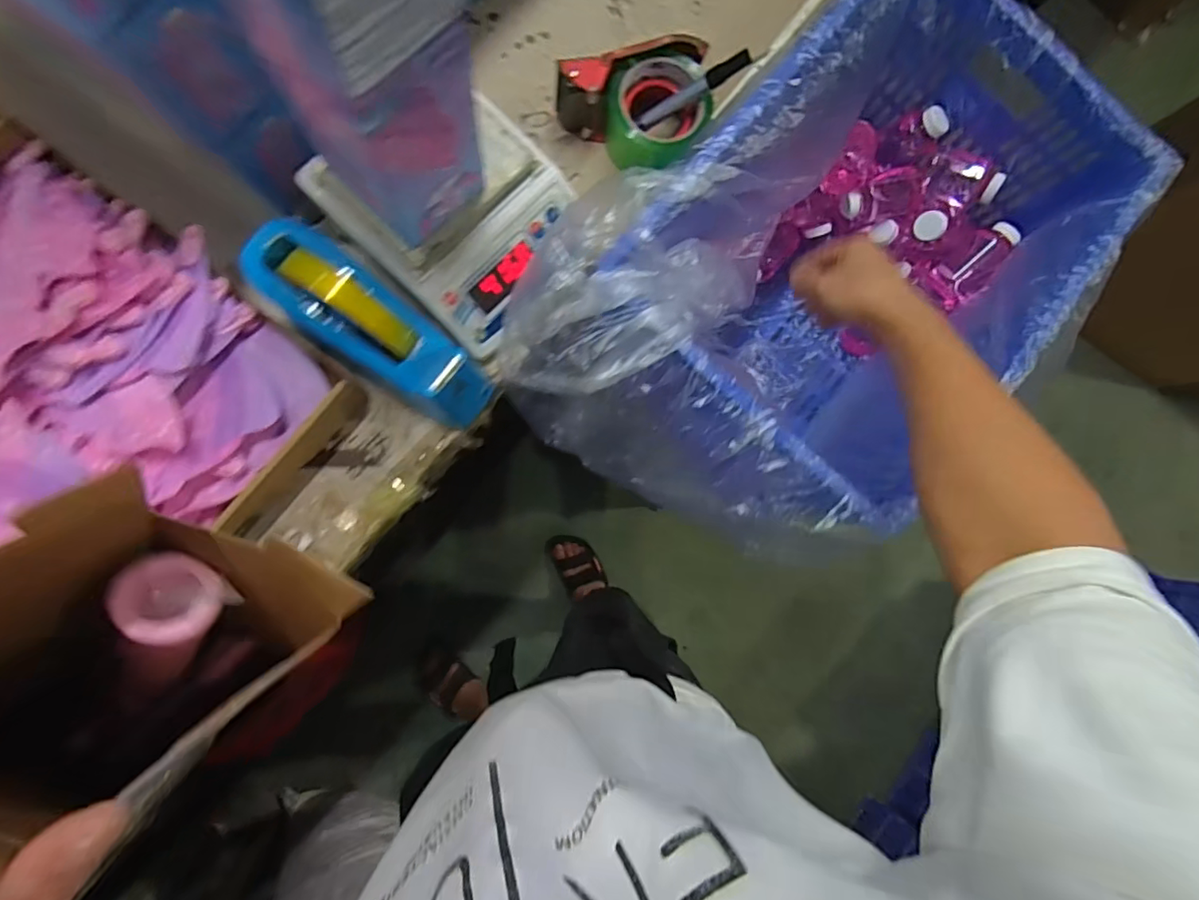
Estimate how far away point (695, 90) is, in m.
0.51
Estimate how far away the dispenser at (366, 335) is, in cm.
45.3
